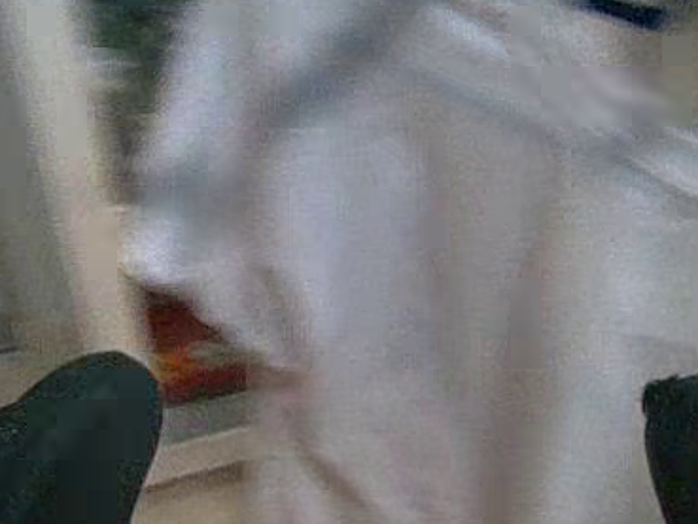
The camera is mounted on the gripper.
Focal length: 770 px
The depth at the point at 52,468 is 70 mm.
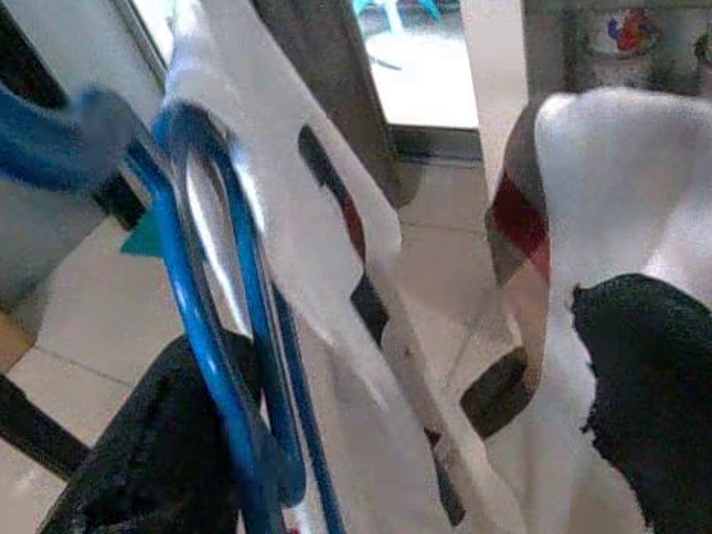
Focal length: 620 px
The depth at the point at 189,478 is 67 mm.
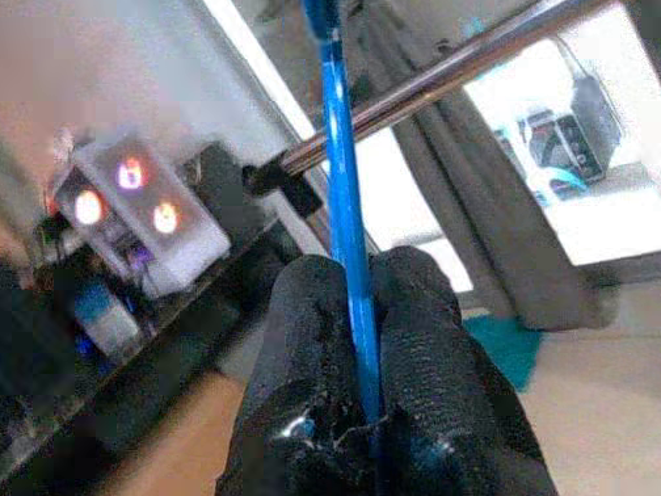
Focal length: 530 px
The depth at the point at 412,403 is 61 mm.
